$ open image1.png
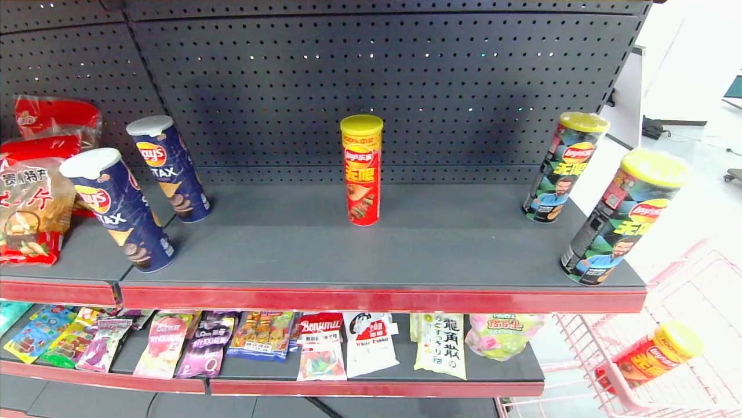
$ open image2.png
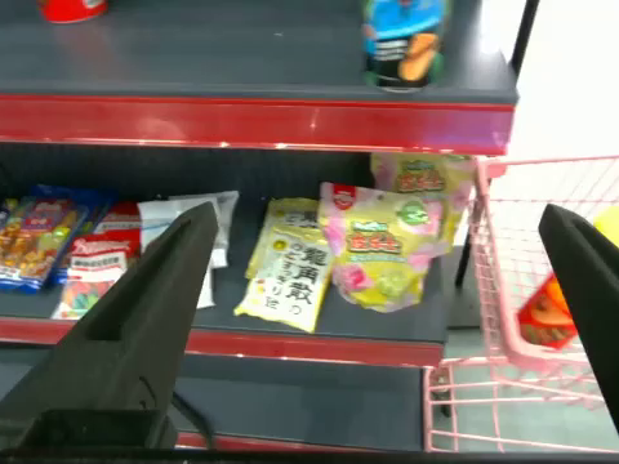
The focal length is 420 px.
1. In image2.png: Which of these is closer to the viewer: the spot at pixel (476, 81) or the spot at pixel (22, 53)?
the spot at pixel (476, 81)
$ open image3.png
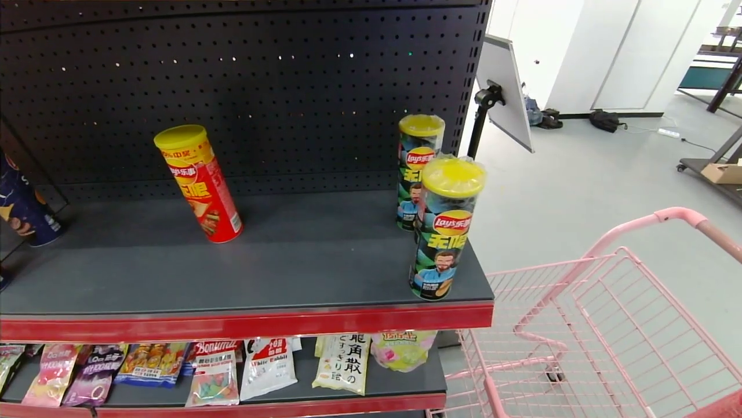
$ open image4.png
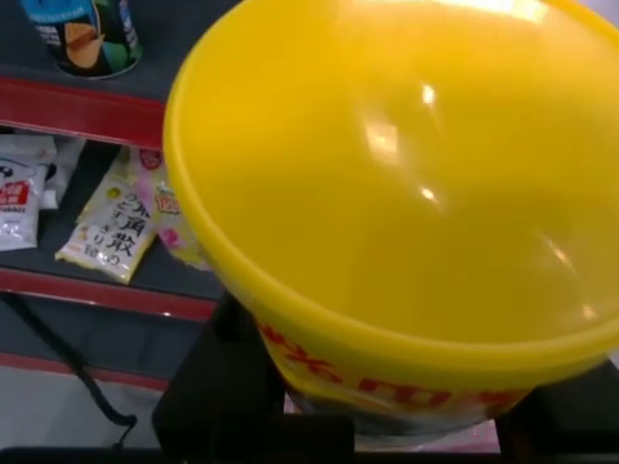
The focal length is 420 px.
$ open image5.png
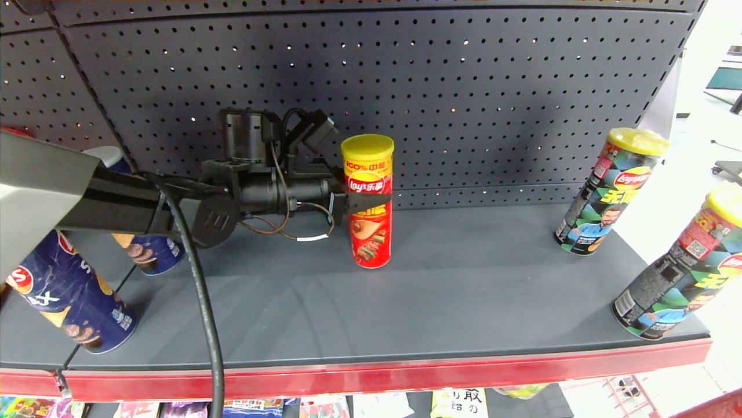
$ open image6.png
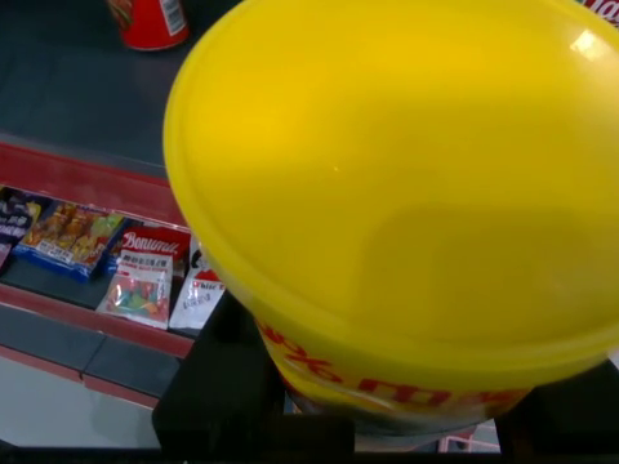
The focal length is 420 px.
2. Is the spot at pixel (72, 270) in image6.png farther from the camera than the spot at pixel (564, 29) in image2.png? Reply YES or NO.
NO
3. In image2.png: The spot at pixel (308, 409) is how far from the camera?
96.3 cm
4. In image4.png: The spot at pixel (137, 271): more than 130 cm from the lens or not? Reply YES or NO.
NO
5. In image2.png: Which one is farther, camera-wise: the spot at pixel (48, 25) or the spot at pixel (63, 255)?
the spot at pixel (63, 255)
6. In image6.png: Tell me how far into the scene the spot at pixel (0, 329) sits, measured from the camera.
113.9 cm
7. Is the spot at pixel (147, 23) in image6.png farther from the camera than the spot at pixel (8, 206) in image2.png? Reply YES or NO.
NO
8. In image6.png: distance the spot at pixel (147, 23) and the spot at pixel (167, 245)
40.2 cm
